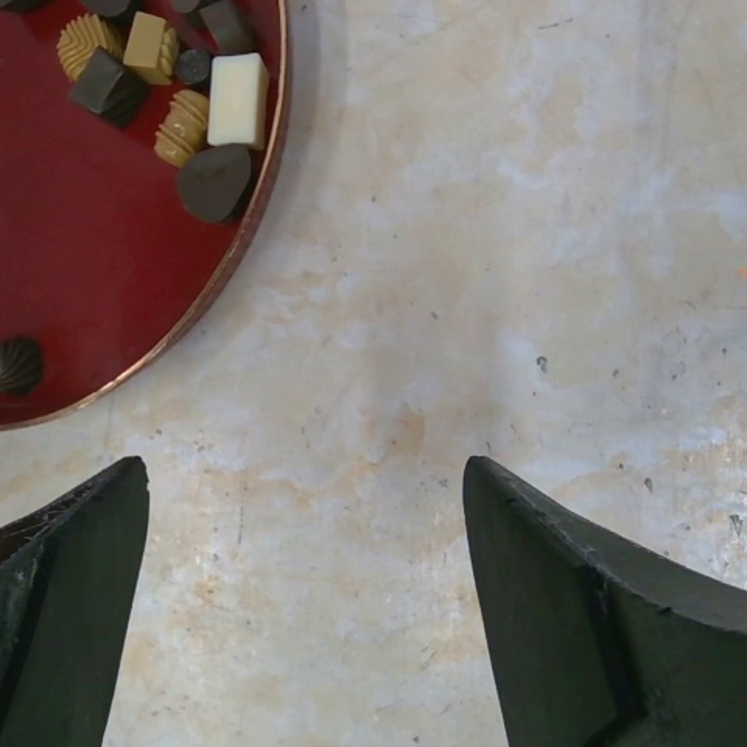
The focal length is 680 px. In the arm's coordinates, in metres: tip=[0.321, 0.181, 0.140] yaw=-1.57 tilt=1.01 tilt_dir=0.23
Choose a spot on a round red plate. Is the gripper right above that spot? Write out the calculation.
Round red plate: pixel (41, 245)
Where the gripper would land: (419, 459)
Error right in the picture ≈ -0.179 m
Error up in the picture ≈ 0.100 m
Picture right, in the arm's axes = (cos(yaw), sin(yaw)) = (cos(-1.57), sin(-1.57)) = (0.001, -1.000)
Picture up, in the arm's axes = (-sin(yaw), cos(yaw)) = (1.000, 0.001)
Move = error right * picture right + error up * picture up = -0.179 * (0.001, -1.000) + 0.100 * (1.000, 0.001) = (0.100, 0.179) m
New position = tip + move = (0.321, 0.181) + (0.100, 0.179) = (0.421, 0.360) m
Length of the move = sqrt(0.100^2 + 0.179^2) = 0.205 m
Lined up (within 0.02 m)? 0.205 >= 0.02, so no
